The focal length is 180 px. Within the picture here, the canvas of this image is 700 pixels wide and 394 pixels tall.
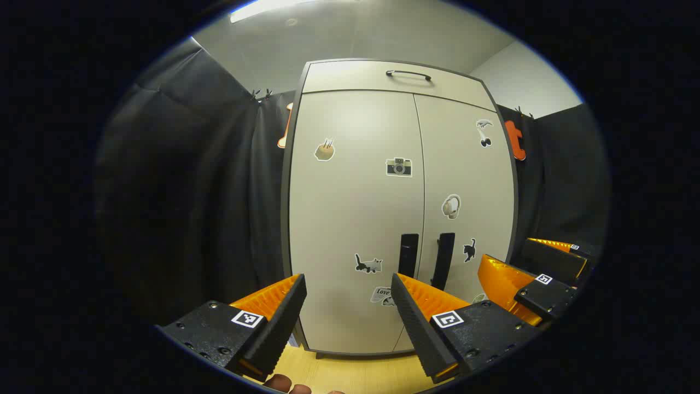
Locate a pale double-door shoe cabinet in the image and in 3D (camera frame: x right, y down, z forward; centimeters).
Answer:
(383,180), at (5.7, -3.6, 29.6)

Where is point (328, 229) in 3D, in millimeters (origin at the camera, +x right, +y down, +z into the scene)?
(-38, 60, 299)

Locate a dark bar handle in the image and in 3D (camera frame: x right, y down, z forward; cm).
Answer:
(408,74), at (14.6, -35.1, 31.1)

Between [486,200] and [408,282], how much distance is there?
1.011ft

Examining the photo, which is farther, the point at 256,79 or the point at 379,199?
the point at 256,79

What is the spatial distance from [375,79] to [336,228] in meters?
0.384

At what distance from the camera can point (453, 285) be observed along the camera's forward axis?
28.5 centimetres

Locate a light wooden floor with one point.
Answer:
(350, 375)

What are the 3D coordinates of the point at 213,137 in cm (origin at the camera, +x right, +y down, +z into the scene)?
(-52.1, -26.9, 47.6)

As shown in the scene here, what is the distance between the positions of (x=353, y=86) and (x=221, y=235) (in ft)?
2.396

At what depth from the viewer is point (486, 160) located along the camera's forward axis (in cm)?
29.7

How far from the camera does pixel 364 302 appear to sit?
29.6cm

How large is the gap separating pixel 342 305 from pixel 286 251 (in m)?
0.171

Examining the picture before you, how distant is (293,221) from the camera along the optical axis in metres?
0.300

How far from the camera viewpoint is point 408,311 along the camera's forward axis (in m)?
0.088

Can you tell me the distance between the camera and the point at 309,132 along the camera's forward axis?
1.004 ft

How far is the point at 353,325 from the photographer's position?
0.298 meters

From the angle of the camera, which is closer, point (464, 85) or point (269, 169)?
point (464, 85)

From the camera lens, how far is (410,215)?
0.958 feet
